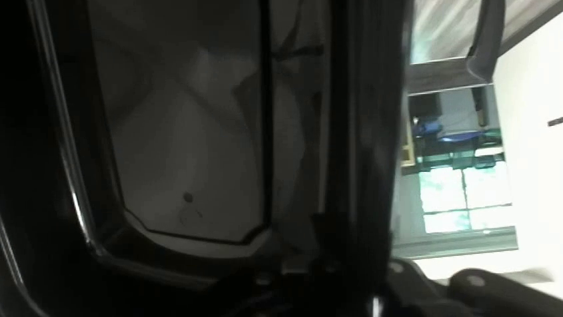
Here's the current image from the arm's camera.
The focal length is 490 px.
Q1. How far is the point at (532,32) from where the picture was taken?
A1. 3.629 meters

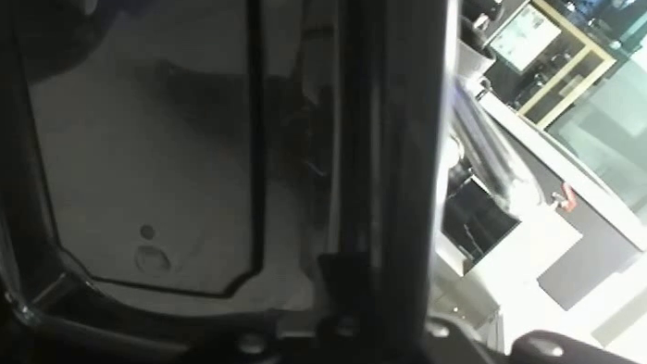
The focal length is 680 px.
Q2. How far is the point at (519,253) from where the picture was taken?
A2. 1.662 meters

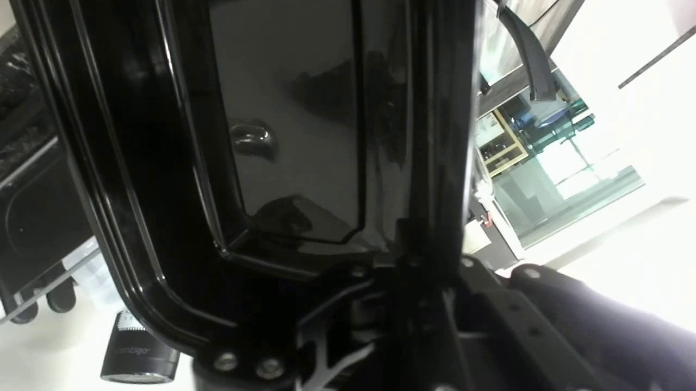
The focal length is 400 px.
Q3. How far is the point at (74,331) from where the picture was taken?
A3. 0.557 meters

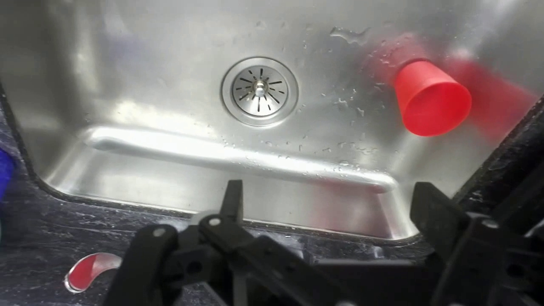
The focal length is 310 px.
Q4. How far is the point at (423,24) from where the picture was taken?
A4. 0.382 meters

